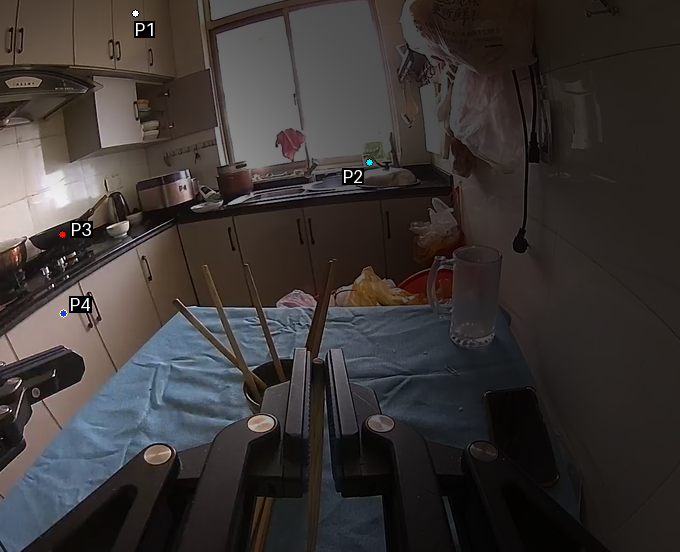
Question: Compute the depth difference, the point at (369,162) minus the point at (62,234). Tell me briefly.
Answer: The point at (369,162) sits 0.913 metres further back.

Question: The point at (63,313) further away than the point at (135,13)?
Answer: No.

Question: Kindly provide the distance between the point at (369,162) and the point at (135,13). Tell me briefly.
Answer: Just about 1.838 metres.

